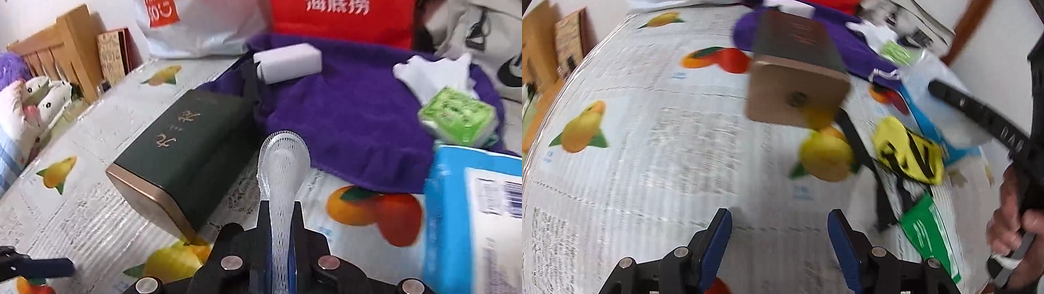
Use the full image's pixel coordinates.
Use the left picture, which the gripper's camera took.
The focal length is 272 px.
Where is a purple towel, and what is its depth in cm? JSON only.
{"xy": [340, 113], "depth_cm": 29.8}
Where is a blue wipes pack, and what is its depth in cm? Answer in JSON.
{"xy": [491, 246], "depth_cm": 11.3}
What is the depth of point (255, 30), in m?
0.438
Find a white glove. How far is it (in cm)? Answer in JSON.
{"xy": [435, 73], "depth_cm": 27.4}
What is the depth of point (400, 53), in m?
0.343
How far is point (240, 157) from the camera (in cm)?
24.3
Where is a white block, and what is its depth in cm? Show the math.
Pixel: (287, 65)
Edges: (256, 70), (321, 54)
Apparent size = √((321 - 256)² + (70 - 54)²) = 67 px
Physical size ≈ 8.7 cm
Distance from the camera = focal length × physical size / apparent size = 272 × 8.7 / 67 = 35.3 cm
